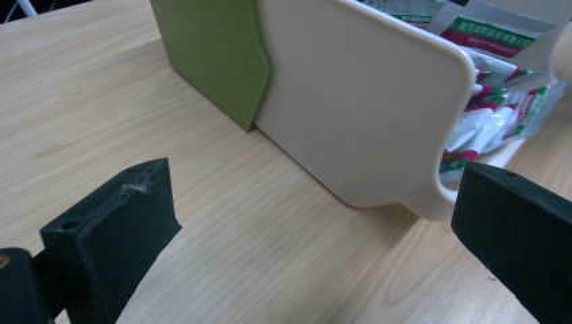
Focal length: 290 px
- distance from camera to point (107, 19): 34.0 centimeters.
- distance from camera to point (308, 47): 12.8 centimeters.
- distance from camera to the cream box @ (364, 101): 12.0 centimeters.
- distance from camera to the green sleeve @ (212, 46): 19.0 centimeters.
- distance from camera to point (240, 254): 16.0 centimeters.
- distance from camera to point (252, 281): 15.1 centimeters.
